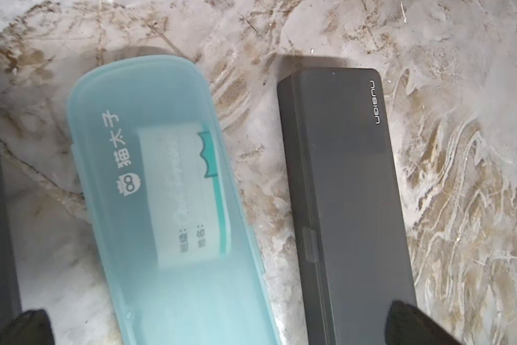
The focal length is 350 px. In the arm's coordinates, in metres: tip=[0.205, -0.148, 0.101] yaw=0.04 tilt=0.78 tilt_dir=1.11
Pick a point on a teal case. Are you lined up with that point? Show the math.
Teal case: at (182, 262)
Spot straight below the gripper: (150, 275)
Gap right in the image ≈ 0.015 m
Gap up in the image ≈ 0.004 m
Image right, in the arm's axes = (cos(yaw), sin(yaw)) = (cos(0.04), sin(0.04)) = (0.999, 0.040)
Image up, in the arm's axes = (-sin(yaw), cos(yaw)) = (-0.040, 0.999)
Move = gap right × image right + gap up × image up = 0.015 × (0.999, 0.040) + 0.004 × (-0.040, 0.999) = (0.015, 0.005) m
Target = tip + move = (0.205, -0.148) + (0.015, 0.005) = (0.220, -0.143) m
Length of the move = √(0.015² + 0.005²) = 0.016 m
Lined up (within 0.02 m)? 0.016 < 0.02, so yes
